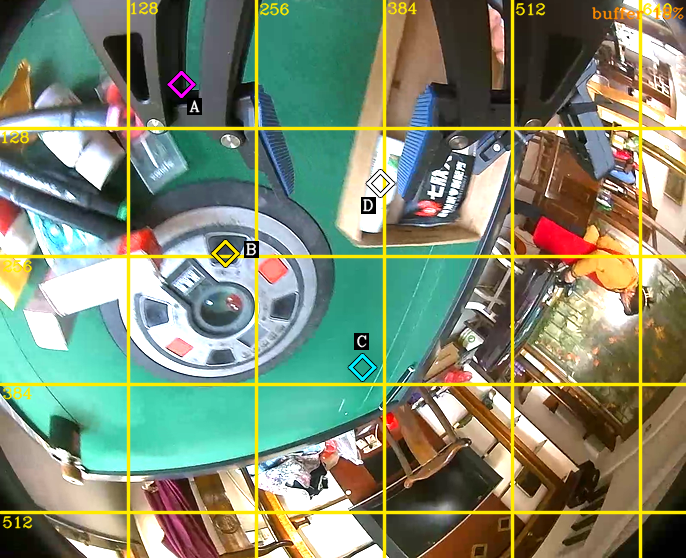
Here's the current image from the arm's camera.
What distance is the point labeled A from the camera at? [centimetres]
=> 6.1
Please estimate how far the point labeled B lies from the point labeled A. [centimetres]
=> 15.5
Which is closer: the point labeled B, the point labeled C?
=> point labeled B
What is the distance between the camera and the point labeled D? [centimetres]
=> 20.3
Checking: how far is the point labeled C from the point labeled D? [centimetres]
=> 32.5
